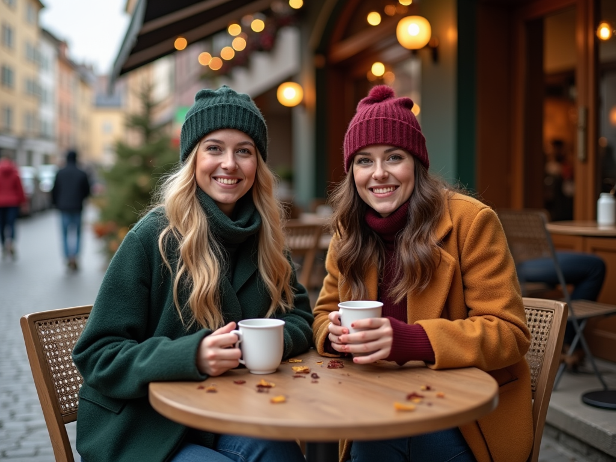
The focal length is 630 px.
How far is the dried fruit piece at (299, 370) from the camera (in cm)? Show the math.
Edges: (292, 370), (310, 369)
Real span: about 5.3 cm
Apparent span = sqrt((310 - 292)^2 + (370 - 369)^2) = 18 px
Depth = focal length * real span / apparent span = 630 * 5.3 / 18 = 185.5 cm
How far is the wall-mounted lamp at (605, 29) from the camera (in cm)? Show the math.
Edges: (604, 21), (604, 40)
Real span: about 15.7 cm
Apparent span = 40 - 21 = 19 px
Depth = focal length * real span / apparent span = 630 * 15.7 / 19 = 520.6 cm
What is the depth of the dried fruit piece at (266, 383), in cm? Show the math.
Edges: (257, 383), (275, 385)
Real span: about 4.7 cm
Apparent span = sqrt((275 - 257)^2 + (385 - 383)^2) = 18 px
Depth = focal length * real span / apparent span = 630 * 4.7 / 18 = 164.5 cm
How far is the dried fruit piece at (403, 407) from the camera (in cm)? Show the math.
Edges: (393, 405), (415, 409)
Real span: about 5.2 cm
Apparent span = sqrt((415 - 393)^2 + (409 - 405)^2) = 22 px
Depth = focal length * real span / apparent span = 630 * 5.2 / 22 = 148.9 cm
